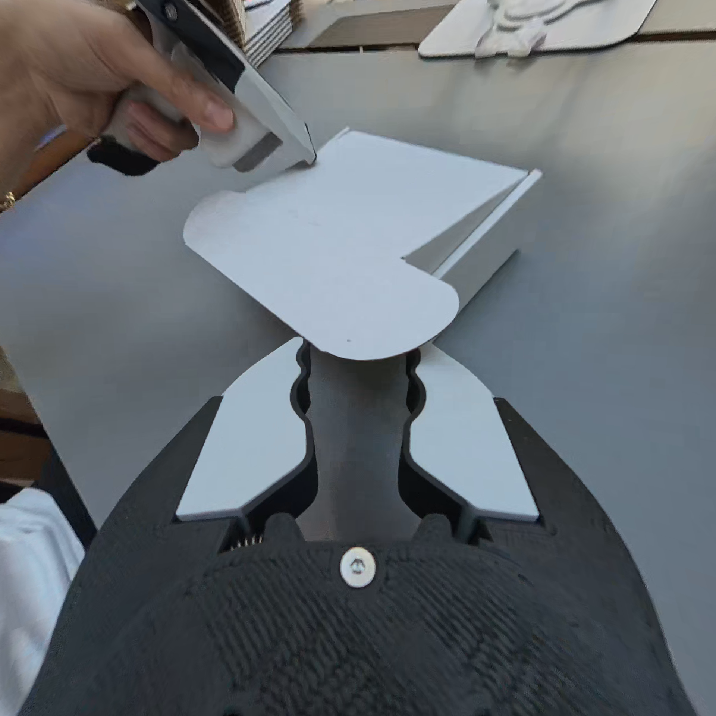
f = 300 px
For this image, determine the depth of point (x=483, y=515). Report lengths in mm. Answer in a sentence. The distance from the camera to point (x=483, y=515) is 62 mm.
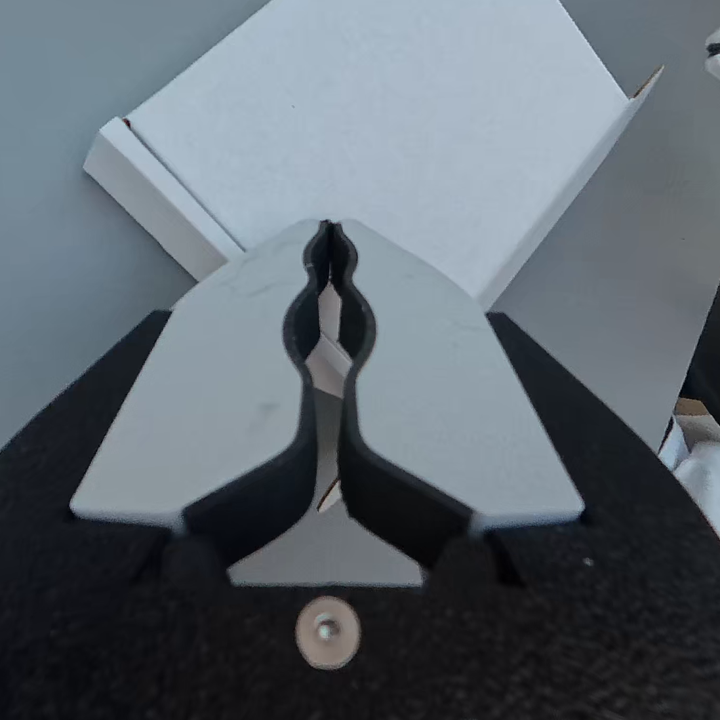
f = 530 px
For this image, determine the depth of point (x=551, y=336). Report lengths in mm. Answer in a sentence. The distance from the camera to point (x=551, y=336) is 281 mm.
